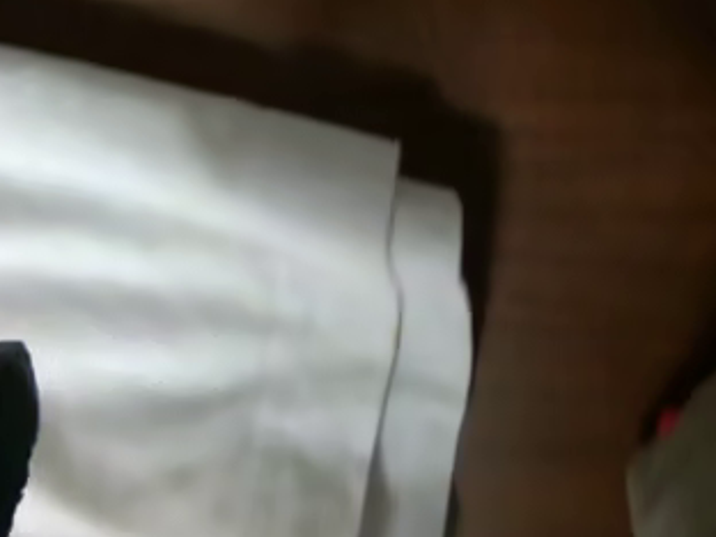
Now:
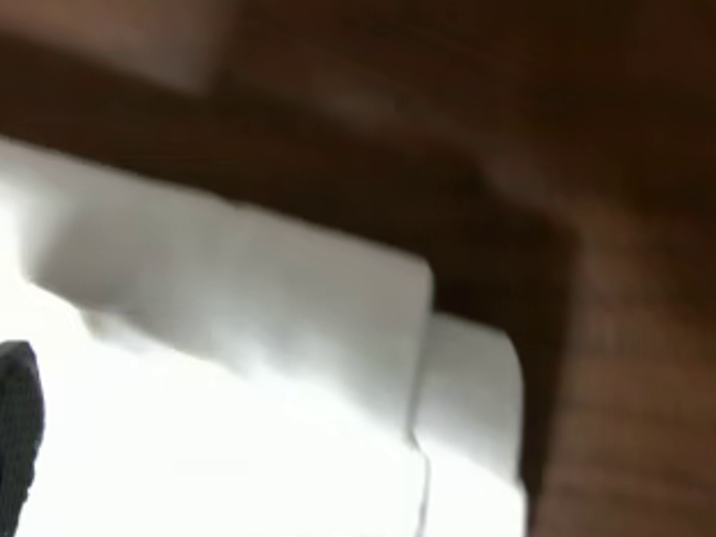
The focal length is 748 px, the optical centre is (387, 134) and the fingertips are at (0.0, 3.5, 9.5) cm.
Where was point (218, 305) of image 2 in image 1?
[252, 177]
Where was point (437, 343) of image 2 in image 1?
[406, 199]
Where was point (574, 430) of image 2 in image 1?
[506, 275]
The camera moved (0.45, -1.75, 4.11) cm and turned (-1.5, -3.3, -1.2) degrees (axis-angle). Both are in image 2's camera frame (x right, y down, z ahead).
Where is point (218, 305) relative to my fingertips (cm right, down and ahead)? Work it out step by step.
In image 1: (252, 177)
Lens distortion: small
With the camera's turn undone = (252, 177) rotated by (1.5, 3.3, 1.2) degrees = (296, 155)
Shift in y = 155 - 305 = -150 px
Pixels from centre = 155 - 134 = 21 px
Depth = (focal length * move down - pixels from centre * move ahead) / shift = (748 * (-1.75) - 21 * 4.11) / (-150) = (-1309 - 86.31) / (-150) = -1395.31 / (-150) = 9.3 cm
Right of the camera = (x - centre x) * depth / focal length = (218 - 387) * 9.3 / 748 = -2.1 cm
Down from the camera = (y - centre y) * depth / focal length = (305 - 134) * 9.3 / 748 = 2.1 cm
Offset = (right, down, depth) - fingertips = (-2.1, 2.1, 9.3) - (0.0, 3.5, 9.5) = (-2.1, -1.4, -0.2) cm
Is that point where the fingertips would close? maybe
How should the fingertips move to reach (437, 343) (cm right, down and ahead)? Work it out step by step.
In image 1: (406, 199)
Lens distortion: small
With the camera's turn undone = (406, 199) rotated by (1.5, 3.3, 1.2) degrees = (448, 180)
Shift in y = 180 - 343 = -163 px
Pixels from centre = 180 - 134 = 46 px
Depth = (focal length * move down - pixels from centre * move ahead) / shift = (748 * (-1.75) - 46 * 4.11) / (-163) = (-1309 - 189.06) / (-163) = -1498.06 / (-163) = 9.2 cm
Right of the camera = (x - centre x) * depth / focal length = (437 - 387) * 9.2 / 748 = 0.6 cm
Down from the camera = (y - centre y) * depth / focal length = (343 - 134) * 9.2 / 748 = 2.6 cm
Offset = (right, down, depth) - fingertips = (0.6, 2.6, 9.2) - (0.0, 3.5, 9.5) = (0.6, -0.9, -0.3) cm
Is that point where the fingertips would close? yes
